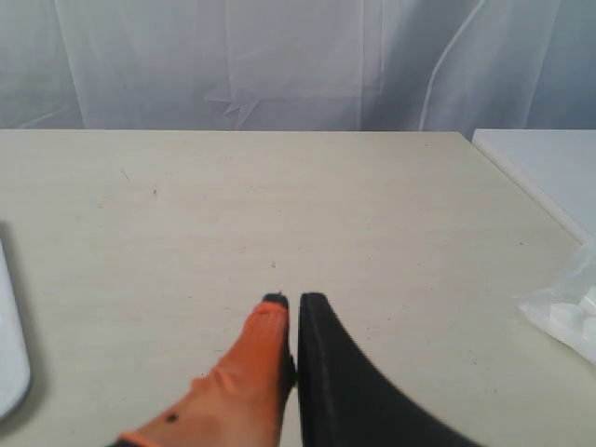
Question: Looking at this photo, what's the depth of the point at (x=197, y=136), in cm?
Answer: 65.0

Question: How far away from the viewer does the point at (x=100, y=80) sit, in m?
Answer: 0.726

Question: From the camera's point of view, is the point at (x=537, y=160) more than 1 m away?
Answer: no

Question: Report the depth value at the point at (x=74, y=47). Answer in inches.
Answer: 27.5

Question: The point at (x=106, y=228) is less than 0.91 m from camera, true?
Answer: yes

